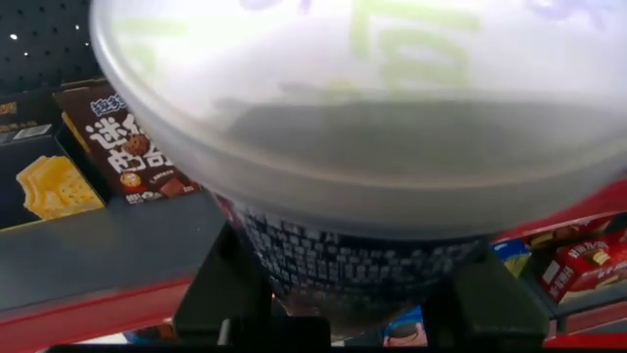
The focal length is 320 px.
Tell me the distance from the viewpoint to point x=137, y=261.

approx. 32.5 cm

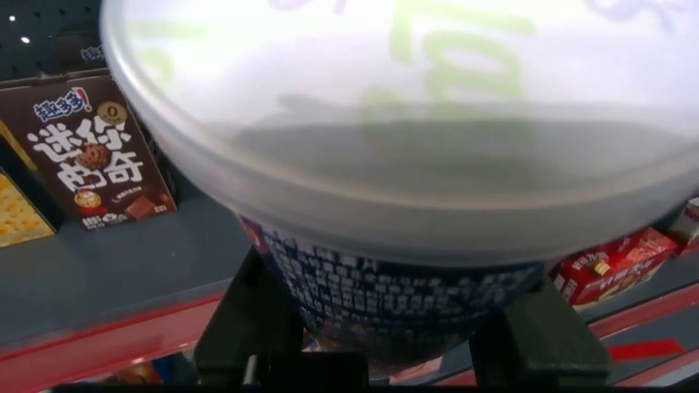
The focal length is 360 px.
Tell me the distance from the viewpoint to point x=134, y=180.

approx. 33.6 cm

